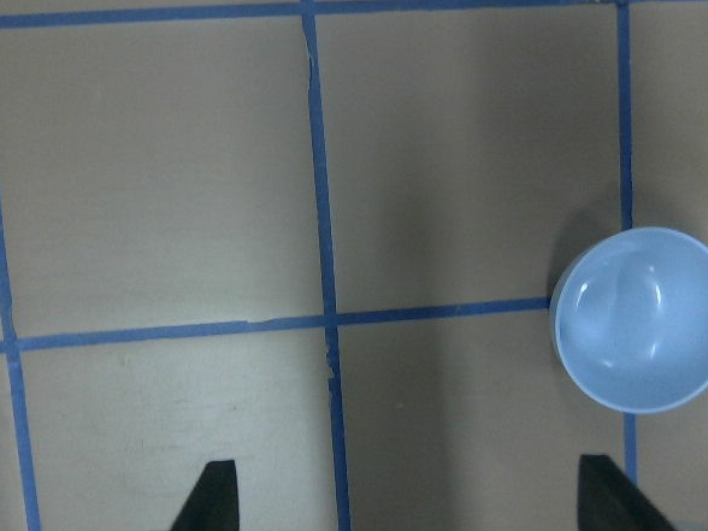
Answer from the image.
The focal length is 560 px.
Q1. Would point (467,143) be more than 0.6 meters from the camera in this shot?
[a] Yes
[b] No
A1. [b]

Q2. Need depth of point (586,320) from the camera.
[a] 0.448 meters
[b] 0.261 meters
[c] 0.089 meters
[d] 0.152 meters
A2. [a]

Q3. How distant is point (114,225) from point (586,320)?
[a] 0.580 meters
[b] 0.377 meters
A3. [b]

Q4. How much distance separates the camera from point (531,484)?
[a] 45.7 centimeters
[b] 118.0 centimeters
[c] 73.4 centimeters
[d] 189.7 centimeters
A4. [a]

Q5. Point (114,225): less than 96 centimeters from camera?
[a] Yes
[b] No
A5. [a]

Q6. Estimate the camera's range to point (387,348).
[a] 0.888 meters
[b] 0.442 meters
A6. [b]

